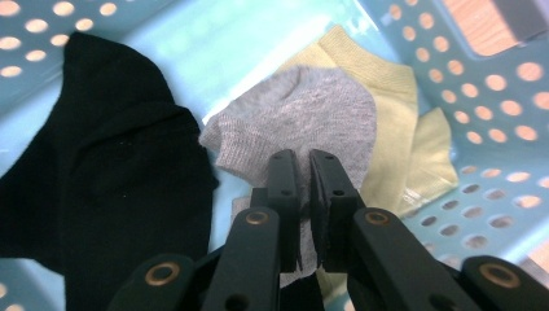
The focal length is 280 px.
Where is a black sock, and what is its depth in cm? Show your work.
Pixel: (110, 175)
Opposite edges: (66, 292), (167, 85)
Apparent size = sqrt((167 - 66)^2 + (292 - 85)^2) = 230 px
True size ≈ 13.1 cm
Distance = focal length * true size / apparent size = 280 * 13.1 / 230 = 15.9 cm
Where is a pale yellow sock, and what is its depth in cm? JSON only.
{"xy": [403, 123], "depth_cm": 17.0}
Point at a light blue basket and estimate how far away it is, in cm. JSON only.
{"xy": [481, 123], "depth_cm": 16.0}
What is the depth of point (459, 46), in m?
0.144
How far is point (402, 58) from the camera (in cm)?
18.3
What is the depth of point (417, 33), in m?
0.160
